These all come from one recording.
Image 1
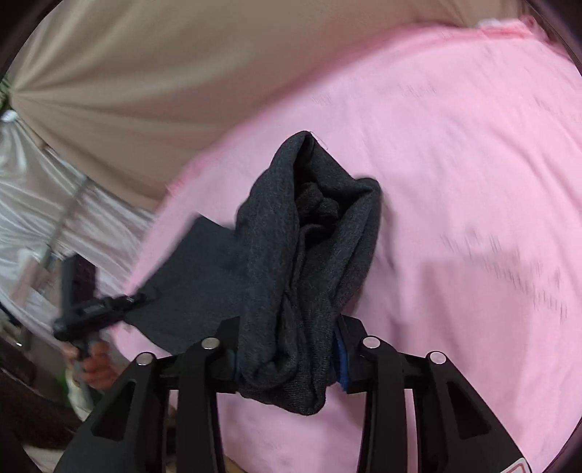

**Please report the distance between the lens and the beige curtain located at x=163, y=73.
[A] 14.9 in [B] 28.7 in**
[A] 14.9 in

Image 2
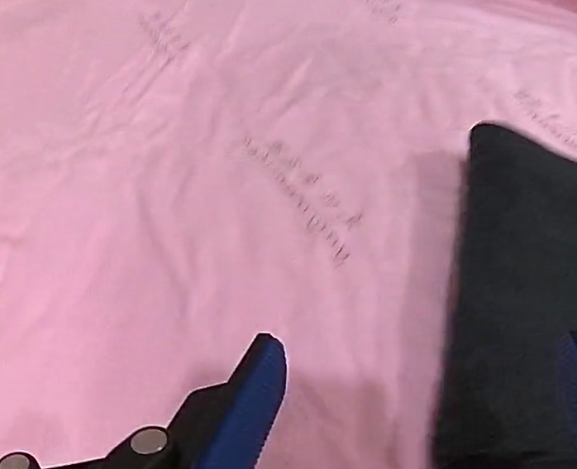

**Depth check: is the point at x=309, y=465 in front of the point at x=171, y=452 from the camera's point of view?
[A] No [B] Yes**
[A] No

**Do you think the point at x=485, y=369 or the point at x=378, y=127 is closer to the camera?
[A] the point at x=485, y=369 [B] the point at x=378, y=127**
[A] the point at x=485, y=369

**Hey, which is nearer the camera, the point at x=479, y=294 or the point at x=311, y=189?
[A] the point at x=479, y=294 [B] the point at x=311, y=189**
[A] the point at x=479, y=294

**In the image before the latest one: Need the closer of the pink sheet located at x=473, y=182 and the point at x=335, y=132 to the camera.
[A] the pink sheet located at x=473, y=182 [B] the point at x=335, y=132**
[A] the pink sheet located at x=473, y=182

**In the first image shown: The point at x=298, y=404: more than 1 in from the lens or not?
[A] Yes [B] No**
[A] Yes

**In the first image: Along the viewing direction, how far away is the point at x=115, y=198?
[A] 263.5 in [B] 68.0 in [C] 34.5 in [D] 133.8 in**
[C] 34.5 in

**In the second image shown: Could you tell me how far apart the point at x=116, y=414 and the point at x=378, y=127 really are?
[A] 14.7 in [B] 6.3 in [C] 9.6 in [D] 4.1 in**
[C] 9.6 in

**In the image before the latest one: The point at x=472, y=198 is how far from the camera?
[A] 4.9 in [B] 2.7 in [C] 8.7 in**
[A] 4.9 in

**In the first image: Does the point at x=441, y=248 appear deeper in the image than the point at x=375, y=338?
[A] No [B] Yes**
[B] Yes

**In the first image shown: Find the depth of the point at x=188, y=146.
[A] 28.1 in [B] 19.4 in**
[A] 28.1 in

